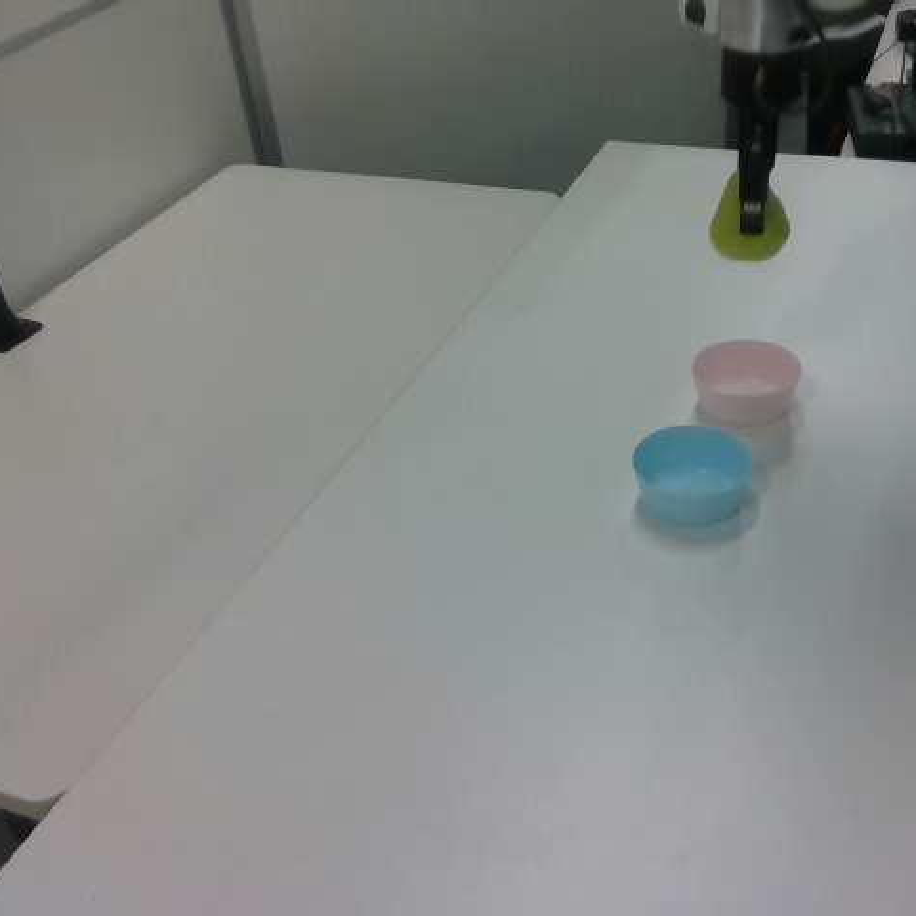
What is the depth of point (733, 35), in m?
1.017
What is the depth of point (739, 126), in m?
1.085
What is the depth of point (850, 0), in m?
0.873
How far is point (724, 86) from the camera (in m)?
1.064
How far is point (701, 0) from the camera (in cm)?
105.0
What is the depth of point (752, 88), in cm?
104.1
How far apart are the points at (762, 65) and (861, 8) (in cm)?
17.6
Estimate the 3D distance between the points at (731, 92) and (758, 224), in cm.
13.1
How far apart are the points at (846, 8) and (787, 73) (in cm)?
15.4
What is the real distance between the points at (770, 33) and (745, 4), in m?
0.032
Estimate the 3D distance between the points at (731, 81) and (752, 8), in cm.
7.2
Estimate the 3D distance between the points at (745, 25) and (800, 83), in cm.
8.3
